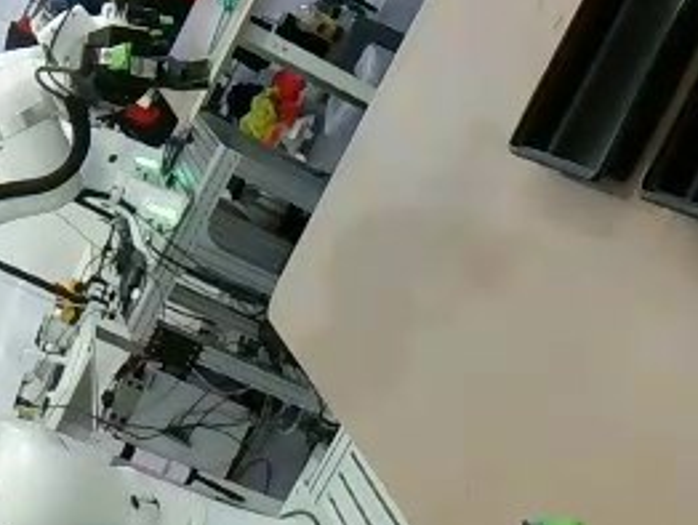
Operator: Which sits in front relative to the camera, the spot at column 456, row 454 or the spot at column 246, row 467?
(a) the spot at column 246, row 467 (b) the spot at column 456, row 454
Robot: b
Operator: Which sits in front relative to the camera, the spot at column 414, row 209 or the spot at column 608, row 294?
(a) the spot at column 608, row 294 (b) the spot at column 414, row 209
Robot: a
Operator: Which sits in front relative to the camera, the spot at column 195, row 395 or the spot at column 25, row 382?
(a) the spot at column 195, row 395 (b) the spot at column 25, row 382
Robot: b
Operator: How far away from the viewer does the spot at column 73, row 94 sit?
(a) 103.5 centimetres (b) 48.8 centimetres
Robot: a
